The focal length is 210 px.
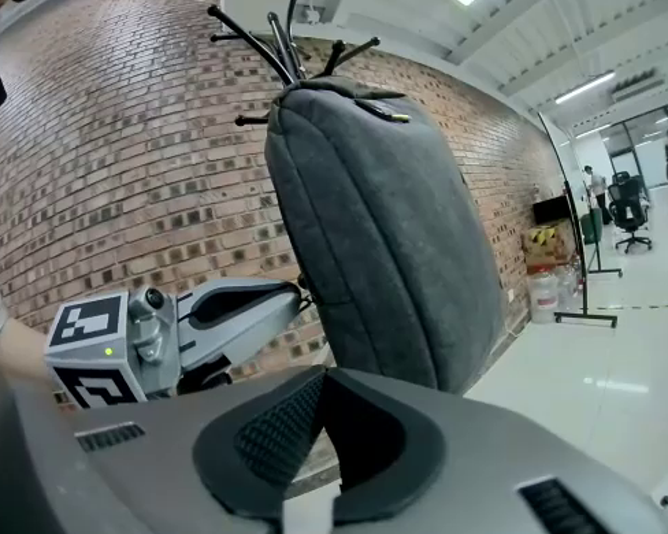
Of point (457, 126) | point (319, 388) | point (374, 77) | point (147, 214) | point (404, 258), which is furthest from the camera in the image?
point (457, 126)

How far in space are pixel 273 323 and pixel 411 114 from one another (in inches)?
11.21

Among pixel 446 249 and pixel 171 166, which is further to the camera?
pixel 171 166

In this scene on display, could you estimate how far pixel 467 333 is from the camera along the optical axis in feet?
0.512

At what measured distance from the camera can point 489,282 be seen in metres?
0.182

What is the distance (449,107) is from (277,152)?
1.841 m

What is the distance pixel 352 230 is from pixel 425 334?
96 millimetres

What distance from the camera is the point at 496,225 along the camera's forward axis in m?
1.310

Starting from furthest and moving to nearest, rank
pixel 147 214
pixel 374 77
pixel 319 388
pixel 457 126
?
pixel 457 126, pixel 374 77, pixel 147 214, pixel 319 388

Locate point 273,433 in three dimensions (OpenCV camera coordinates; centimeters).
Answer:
(-2.3, 6.5, 6.6)

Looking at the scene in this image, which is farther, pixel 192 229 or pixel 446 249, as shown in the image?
pixel 192 229

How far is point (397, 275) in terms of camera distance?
146 millimetres

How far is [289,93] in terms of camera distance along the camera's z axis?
0.169m

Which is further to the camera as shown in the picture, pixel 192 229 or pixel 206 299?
pixel 192 229

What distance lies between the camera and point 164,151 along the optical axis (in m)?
0.602

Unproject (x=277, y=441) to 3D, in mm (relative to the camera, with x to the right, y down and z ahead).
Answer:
(-23, 71, 68)

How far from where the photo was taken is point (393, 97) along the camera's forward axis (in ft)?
0.810

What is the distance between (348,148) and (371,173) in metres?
0.029

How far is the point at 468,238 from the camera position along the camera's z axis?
17.0cm

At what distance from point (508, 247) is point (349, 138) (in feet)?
6.018

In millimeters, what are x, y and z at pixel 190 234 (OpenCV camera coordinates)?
(-508, -113, 639)

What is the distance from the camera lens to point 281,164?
0.166 m

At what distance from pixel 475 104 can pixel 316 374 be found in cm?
249.4
